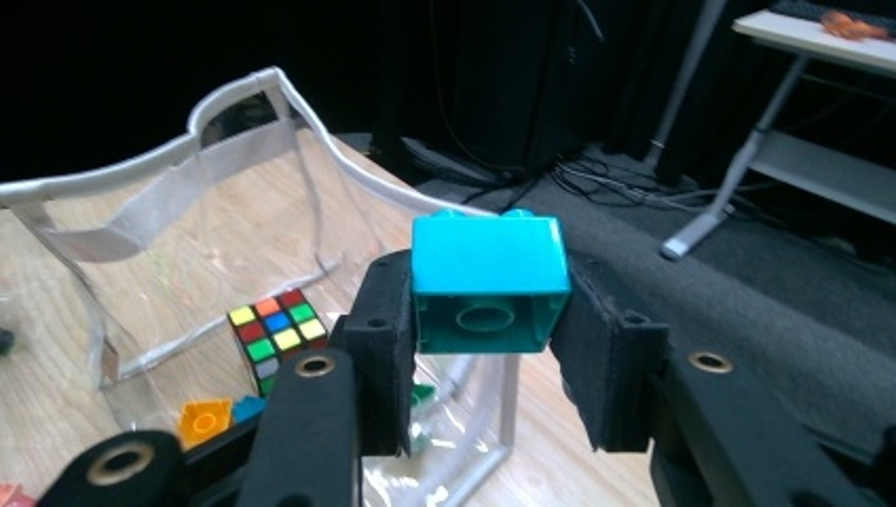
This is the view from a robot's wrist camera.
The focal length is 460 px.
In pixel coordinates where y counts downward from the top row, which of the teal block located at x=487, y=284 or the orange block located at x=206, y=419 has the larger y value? The orange block.
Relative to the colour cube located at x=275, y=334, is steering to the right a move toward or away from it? Away from.
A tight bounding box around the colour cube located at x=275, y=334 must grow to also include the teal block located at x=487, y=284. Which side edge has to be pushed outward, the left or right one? Right.
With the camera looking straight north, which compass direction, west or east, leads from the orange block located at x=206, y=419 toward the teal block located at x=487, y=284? East.
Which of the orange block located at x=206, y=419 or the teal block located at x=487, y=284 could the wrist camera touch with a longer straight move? The orange block.
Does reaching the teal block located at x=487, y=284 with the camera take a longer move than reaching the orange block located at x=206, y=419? No.
